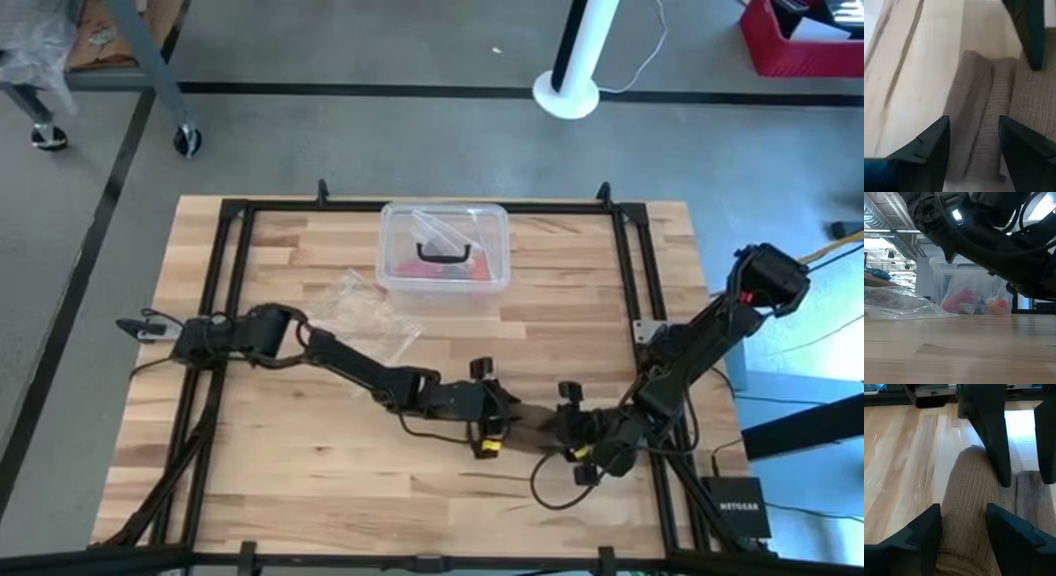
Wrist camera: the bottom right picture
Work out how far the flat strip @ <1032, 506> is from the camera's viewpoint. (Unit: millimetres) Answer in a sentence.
From where the picture was taken, the flat strip @ <1032, 506> is about 155 millimetres away.
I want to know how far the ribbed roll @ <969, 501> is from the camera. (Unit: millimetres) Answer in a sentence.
The ribbed roll @ <969, 501> is at a depth of 117 millimetres.
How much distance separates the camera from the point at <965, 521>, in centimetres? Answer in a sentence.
The point at <965, 521> sits 10.7 centimetres from the camera.
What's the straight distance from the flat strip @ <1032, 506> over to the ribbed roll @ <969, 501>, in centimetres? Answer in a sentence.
The ribbed roll @ <969, 501> lies at a distance from the flat strip @ <1032, 506> of about 6.9 centimetres.
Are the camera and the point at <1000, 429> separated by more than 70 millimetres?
Yes
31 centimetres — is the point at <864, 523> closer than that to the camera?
Yes
